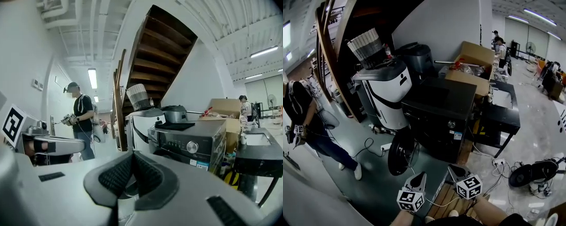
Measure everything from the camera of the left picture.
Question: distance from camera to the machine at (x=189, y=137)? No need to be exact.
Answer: 0.40 m.

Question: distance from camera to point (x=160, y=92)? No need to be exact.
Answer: 2.33 m.

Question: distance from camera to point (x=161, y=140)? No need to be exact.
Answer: 0.61 m.

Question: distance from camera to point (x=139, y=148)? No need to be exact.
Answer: 1.16 m.

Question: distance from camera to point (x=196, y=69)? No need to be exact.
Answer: 1.44 m.

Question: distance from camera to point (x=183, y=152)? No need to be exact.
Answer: 0.43 m.

